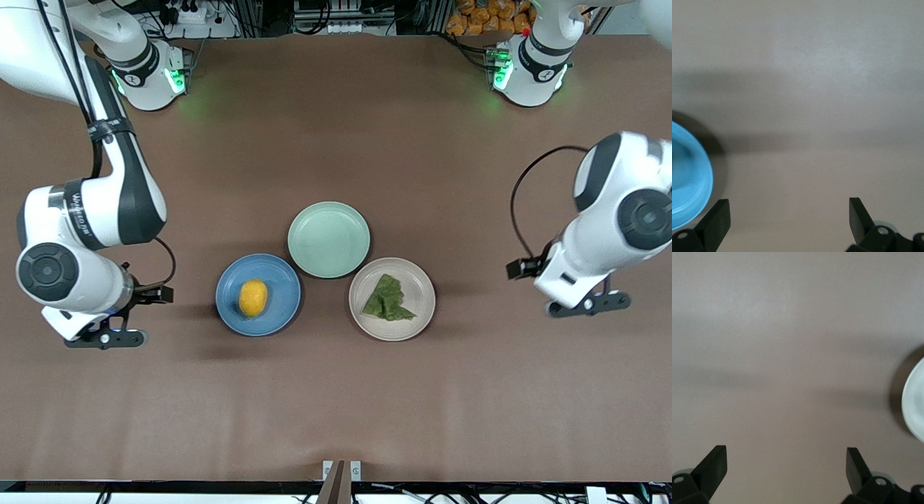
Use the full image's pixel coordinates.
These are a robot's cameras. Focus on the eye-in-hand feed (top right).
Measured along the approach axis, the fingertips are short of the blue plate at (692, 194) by 15 centimeters.
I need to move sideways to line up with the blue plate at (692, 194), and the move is 17 centimeters to the left.
